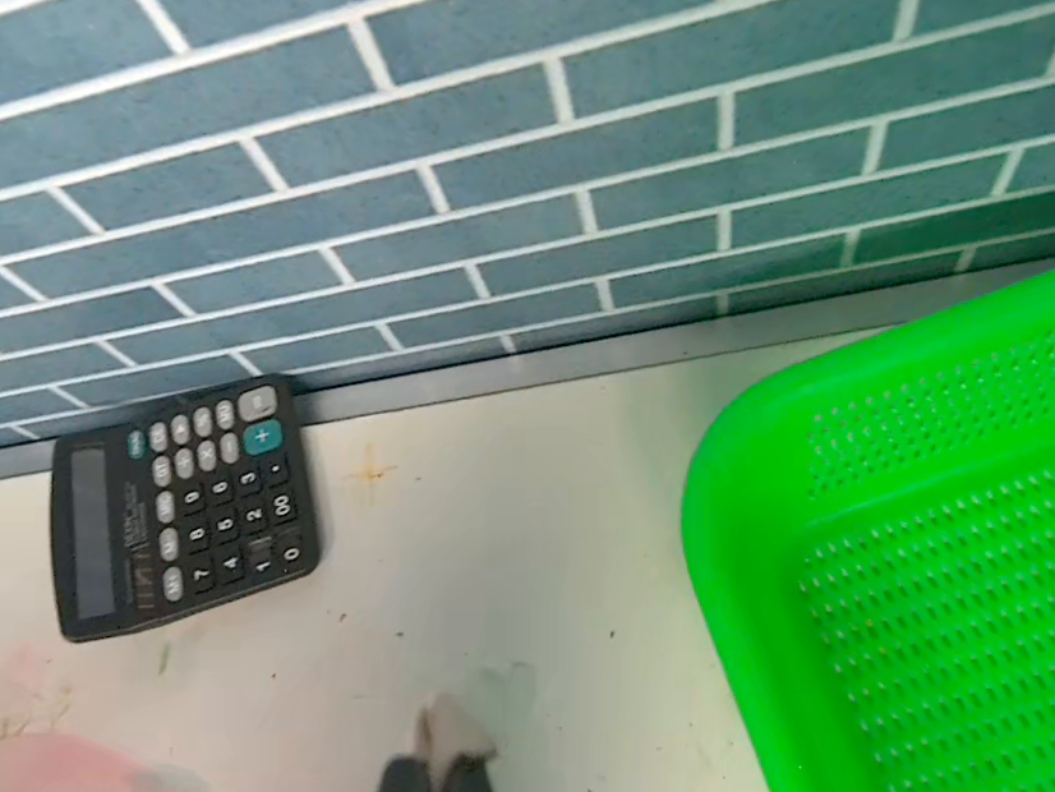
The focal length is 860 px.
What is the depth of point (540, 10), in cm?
30.0
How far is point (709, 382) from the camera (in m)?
0.467
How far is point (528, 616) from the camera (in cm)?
44.0
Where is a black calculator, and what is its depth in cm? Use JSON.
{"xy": [187, 519], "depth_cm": 49.3}
